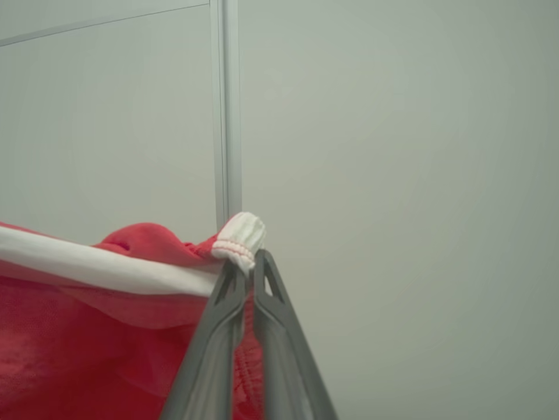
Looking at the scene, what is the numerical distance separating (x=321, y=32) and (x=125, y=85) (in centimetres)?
48.4

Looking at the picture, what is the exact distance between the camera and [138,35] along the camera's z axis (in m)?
0.710

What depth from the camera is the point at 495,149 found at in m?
0.611

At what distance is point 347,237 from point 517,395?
468mm

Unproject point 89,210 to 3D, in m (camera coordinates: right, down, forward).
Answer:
(-0.503, 0.000, 0.705)

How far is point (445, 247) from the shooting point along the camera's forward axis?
611mm

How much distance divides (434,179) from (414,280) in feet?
0.679

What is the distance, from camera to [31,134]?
2.400 ft

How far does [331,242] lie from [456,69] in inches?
16.61

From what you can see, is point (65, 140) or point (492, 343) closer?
point (492, 343)

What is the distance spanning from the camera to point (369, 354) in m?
0.616

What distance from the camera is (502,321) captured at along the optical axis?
0.595 meters

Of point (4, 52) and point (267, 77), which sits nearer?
point (267, 77)

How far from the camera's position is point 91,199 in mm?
706

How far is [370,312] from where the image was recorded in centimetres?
61.9

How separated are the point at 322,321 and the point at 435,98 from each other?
0.514 m

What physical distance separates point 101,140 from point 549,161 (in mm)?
989

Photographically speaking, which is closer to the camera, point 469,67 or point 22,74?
point 469,67

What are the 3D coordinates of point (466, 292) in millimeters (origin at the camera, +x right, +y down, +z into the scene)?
(374, 167, 604)

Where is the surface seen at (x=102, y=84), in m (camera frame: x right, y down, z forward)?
(-0.458, -0.326, 0.715)

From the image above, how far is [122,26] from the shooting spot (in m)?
0.716
